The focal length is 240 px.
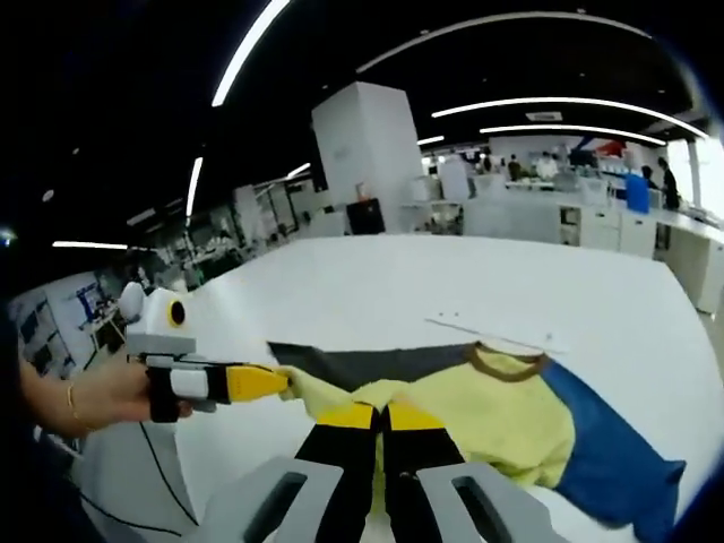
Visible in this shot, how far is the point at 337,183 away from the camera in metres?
3.007

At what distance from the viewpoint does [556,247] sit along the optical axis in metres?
0.692

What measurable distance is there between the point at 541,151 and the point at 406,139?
4195 mm

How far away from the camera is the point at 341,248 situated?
1.261 meters

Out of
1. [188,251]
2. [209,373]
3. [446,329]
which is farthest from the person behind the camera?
[188,251]

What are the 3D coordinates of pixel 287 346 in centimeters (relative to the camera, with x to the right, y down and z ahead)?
(-19.0, 12.0, 48.6)

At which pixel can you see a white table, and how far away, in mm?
(373, 283), 732 mm

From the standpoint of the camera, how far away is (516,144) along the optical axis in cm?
451.7

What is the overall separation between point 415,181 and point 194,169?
4037 millimetres

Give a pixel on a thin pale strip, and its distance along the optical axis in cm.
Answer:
[498,334], 39.7 cm

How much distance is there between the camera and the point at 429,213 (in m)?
2.926

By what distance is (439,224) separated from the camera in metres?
2.890

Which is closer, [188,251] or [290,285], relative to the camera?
[290,285]

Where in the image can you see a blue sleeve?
[611,453]

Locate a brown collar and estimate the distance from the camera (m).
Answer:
[503,362], 0.324 m

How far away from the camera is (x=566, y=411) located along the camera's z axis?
0.663 feet

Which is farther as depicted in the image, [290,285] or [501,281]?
[290,285]

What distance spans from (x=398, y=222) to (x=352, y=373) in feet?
8.827

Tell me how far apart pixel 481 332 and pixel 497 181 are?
214.8 cm

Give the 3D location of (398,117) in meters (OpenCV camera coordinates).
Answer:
(0.313, -2.372, 2.627)

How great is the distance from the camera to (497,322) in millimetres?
425
